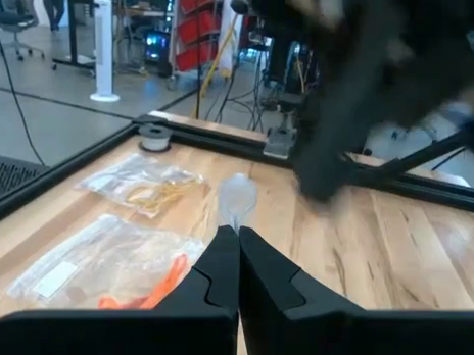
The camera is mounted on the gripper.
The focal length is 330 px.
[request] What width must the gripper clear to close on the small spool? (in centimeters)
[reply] roughly 5.3 centimetres
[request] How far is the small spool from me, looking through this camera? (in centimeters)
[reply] It's 67.6 centimetres away.
